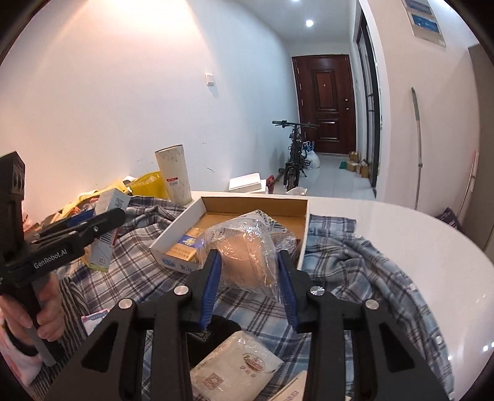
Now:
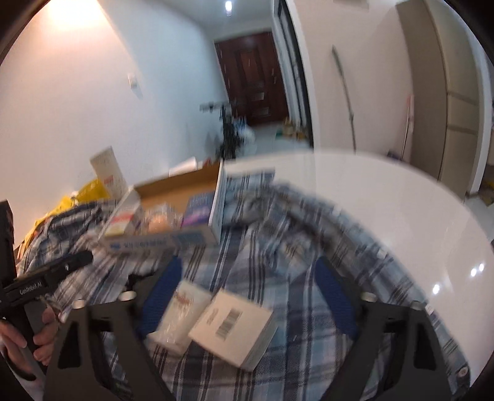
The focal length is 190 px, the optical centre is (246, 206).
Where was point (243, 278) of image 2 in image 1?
hidden
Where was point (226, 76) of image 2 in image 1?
[300, 94]
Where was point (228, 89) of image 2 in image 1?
[300, 108]
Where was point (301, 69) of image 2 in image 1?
[377, 103]
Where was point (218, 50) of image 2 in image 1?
[295, 65]
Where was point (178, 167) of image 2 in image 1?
[242, 180]
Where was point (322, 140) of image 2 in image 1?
[387, 184]
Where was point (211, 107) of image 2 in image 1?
[283, 123]
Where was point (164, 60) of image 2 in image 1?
[242, 66]
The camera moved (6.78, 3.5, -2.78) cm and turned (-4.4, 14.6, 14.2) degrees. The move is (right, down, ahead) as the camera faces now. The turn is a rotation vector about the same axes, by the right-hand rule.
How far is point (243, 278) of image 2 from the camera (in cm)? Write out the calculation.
In image 1: hidden, so can't triangulate
Depth by eye ≈ 18.9 cm
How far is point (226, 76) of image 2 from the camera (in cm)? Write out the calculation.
In image 1: (300, 94)
Lens distortion: too large to triangulate
Depth by eye ≈ 328.9 cm
